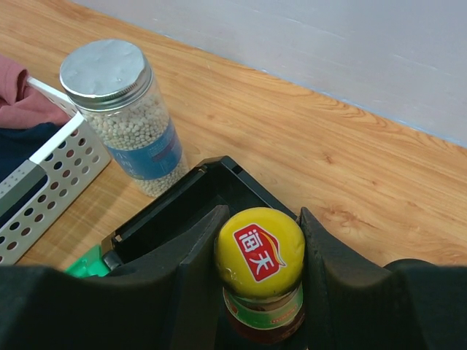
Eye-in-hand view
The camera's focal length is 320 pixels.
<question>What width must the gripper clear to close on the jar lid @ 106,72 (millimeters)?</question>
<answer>About 55 mm.</answer>
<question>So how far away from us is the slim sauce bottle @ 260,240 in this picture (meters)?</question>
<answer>Close to 0.107 m.</answer>
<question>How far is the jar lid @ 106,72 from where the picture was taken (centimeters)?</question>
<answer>Around 20.9 cm.</answer>
